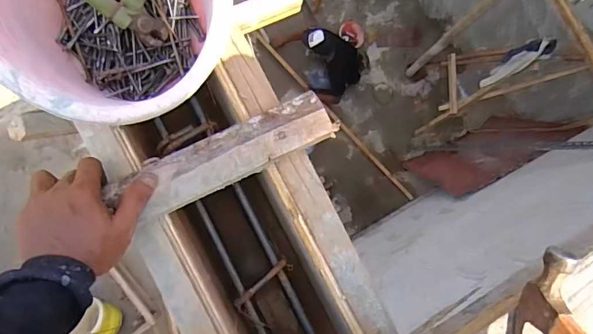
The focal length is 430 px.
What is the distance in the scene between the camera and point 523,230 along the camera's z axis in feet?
6.401

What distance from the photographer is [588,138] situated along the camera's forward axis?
2.448 meters

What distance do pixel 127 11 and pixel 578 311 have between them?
0.563 m

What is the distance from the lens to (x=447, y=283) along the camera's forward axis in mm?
1799

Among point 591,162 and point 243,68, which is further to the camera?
point 591,162

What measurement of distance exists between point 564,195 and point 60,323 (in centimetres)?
222.3

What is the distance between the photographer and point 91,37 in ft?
1.563

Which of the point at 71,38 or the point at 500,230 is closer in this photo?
the point at 71,38

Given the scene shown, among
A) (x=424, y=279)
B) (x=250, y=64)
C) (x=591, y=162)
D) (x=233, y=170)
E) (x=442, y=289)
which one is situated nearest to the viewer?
(x=233, y=170)

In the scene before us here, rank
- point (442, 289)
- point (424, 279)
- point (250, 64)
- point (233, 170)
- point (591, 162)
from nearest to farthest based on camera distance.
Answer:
point (233, 170)
point (250, 64)
point (442, 289)
point (424, 279)
point (591, 162)

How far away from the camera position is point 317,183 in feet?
1.649

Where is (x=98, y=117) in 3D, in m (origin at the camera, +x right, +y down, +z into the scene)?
(-0.155, -0.039, 0.340)

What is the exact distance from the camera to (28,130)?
74.5 centimetres

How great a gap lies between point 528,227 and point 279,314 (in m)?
1.658

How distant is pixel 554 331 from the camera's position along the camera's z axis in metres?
0.399

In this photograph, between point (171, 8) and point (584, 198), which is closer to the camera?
point (171, 8)

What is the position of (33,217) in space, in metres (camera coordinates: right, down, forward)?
(-0.250, 0.048, 0.414)

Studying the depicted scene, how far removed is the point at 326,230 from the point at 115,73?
28.9 cm

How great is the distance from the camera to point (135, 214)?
43.1 cm

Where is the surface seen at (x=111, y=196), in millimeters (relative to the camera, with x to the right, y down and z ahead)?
(-190, 30, 446)

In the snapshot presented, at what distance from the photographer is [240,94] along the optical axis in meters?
0.501

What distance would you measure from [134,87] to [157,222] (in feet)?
0.489

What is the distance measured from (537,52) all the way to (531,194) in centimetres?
80.4
